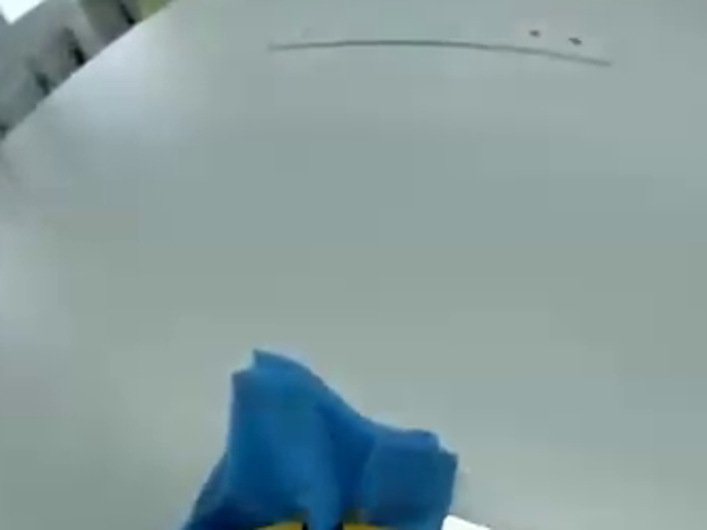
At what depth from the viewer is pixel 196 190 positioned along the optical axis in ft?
0.839

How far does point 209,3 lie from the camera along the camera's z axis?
0.621 metres

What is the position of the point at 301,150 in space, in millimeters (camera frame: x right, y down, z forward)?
(-29, -67, 256)

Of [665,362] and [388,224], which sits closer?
[665,362]

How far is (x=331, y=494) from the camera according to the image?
0.103 meters

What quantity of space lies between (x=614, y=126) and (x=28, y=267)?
1.272 feet

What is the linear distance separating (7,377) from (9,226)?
186mm

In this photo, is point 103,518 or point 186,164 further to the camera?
point 186,164

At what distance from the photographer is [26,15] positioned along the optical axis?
333.3cm

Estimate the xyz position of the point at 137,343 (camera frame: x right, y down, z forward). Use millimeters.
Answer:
(-100, 35, 189)

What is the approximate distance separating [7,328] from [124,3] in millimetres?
4974

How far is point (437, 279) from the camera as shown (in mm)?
177

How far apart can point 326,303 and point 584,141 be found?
0.164 metres

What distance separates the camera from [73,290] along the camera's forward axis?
8.90 inches

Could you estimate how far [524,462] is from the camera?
125 millimetres

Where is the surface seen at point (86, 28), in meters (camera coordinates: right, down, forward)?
(-2.652, -2.604, 3.632)

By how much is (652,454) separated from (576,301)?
0.065 m

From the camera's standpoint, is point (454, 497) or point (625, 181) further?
point (625, 181)

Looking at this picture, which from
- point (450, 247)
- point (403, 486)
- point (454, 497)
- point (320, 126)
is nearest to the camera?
point (403, 486)

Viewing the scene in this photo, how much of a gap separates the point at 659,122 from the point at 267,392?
265 millimetres

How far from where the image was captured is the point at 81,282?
22.8 centimetres

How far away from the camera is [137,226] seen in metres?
0.248

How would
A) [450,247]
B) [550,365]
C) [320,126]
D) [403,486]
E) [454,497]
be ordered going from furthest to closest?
1. [320,126]
2. [450,247]
3. [550,365]
4. [454,497]
5. [403,486]
